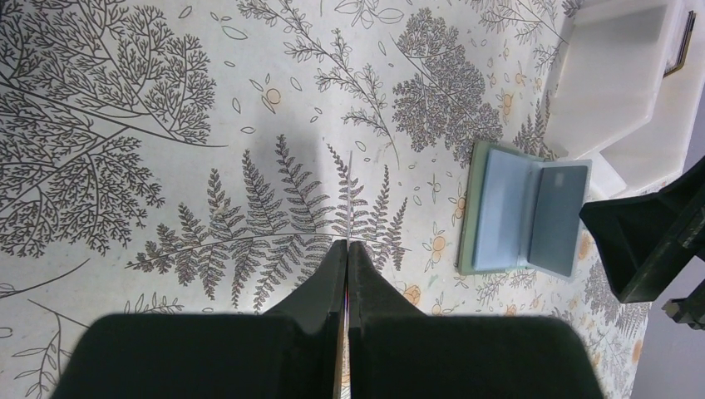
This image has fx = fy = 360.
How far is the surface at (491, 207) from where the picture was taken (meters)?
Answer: About 0.275 meters
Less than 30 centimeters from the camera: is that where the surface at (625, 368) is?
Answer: No
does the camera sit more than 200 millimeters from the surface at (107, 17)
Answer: No
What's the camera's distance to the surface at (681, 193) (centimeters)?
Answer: About 16.9 centimeters
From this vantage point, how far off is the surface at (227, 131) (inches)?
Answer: About 6.5 inches
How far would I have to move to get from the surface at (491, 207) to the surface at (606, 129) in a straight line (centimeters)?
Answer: About 11.3 centimeters
